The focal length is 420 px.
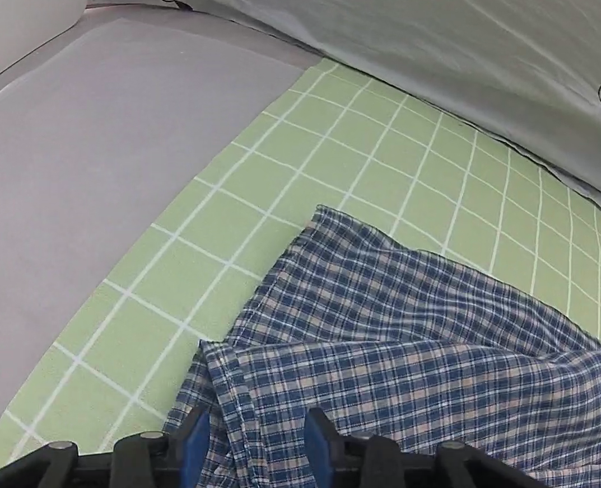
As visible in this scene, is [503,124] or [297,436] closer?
[297,436]

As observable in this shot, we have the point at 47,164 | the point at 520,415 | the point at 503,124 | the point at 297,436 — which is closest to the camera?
the point at 297,436

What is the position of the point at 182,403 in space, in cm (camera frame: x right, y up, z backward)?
(-5.6, -7.5, -18.3)

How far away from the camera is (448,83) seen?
1.233 feet

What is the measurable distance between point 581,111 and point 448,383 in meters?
0.307

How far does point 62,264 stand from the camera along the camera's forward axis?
0.731 feet

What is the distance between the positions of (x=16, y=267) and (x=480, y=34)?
413mm

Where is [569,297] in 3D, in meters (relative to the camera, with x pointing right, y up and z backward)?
(0.217, -0.032, -0.284)

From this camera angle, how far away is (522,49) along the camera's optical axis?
0.315m

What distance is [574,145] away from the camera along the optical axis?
0.352 m

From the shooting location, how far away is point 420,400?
0.193m

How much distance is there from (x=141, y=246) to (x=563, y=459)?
29.3 centimetres

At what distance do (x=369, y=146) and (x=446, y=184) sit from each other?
0.221ft

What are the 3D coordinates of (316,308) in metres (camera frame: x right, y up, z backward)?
(0.009, -0.035, -0.226)

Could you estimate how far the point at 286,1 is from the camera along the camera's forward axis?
39.1 centimetres

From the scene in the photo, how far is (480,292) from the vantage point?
0.252 metres

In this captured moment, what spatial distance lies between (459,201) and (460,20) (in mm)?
175

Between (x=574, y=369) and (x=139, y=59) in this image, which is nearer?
(x=574, y=369)

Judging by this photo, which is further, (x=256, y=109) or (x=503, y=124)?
(x=503, y=124)

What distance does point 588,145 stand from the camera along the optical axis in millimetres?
344

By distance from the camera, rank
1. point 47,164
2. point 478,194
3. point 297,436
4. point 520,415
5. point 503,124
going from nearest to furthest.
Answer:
point 297,436 → point 520,415 → point 47,164 → point 478,194 → point 503,124

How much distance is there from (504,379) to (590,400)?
0.069 meters

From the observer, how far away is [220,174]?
0.281 meters
